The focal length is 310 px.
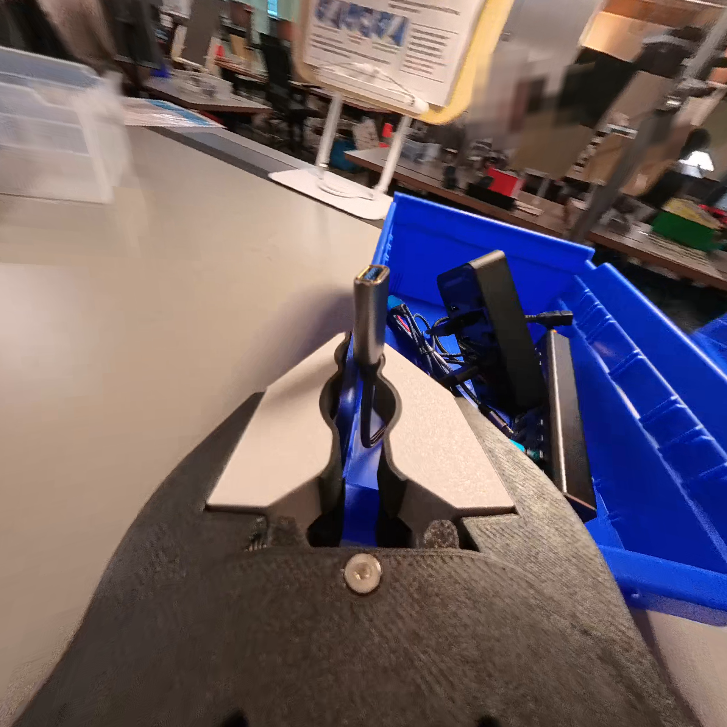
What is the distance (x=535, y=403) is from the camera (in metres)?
0.181

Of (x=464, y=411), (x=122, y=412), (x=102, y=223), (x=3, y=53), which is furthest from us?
(x=3, y=53)

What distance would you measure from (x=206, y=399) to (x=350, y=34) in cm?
63.8

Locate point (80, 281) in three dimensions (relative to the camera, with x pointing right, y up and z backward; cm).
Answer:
(-24.6, 7.1, -26.5)

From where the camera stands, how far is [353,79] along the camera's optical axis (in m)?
0.504

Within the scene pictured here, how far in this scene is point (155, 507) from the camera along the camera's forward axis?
0.064 meters

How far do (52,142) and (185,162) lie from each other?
9.91 inches

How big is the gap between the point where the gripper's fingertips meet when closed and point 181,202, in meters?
0.417

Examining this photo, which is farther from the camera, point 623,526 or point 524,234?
point 524,234

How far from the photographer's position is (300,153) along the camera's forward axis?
165.65 inches

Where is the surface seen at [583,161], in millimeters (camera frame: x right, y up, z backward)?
(1199, 1102, -1661)

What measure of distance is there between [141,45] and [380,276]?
2475 millimetres

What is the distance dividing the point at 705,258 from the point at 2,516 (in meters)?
2.336

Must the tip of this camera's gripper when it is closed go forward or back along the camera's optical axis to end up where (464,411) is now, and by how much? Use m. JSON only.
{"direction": "back", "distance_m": 0.062}

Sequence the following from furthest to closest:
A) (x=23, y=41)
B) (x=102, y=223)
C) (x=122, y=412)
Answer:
1. (x=23, y=41)
2. (x=102, y=223)
3. (x=122, y=412)

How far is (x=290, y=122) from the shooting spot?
3.796 metres

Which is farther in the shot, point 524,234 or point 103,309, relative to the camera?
point 524,234

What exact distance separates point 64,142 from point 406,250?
36.4cm

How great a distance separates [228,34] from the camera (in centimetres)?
384.9

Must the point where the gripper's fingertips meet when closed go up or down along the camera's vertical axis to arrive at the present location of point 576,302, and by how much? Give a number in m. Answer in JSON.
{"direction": "up", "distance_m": 0.046}

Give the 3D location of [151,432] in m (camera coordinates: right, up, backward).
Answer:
(-0.129, -0.042, -0.185)

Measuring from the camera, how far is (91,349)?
21.8cm

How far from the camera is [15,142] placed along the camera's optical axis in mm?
300

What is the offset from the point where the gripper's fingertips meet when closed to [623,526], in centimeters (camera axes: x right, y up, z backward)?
(16.7, -11.7, -4.0)

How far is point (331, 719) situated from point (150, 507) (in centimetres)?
5.0

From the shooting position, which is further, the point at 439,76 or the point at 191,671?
the point at 439,76

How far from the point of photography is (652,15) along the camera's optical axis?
433.8 cm
